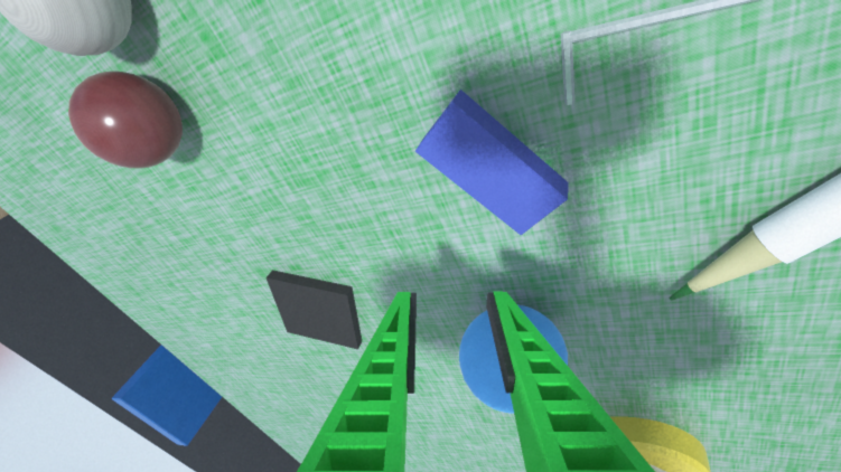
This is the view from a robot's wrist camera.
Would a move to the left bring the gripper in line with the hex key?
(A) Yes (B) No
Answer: B
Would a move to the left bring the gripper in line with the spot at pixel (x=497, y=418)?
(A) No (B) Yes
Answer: A
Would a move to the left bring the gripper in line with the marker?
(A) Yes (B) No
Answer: B
